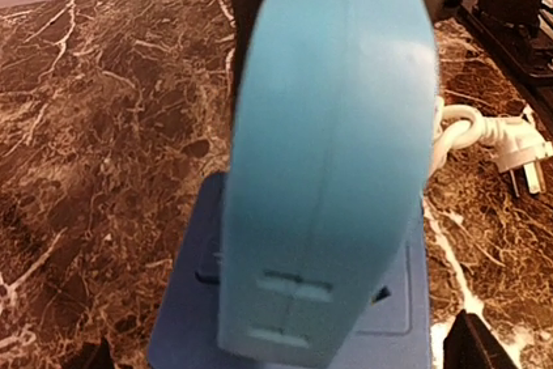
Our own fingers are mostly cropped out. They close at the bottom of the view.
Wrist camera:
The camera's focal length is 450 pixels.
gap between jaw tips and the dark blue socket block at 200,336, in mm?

21

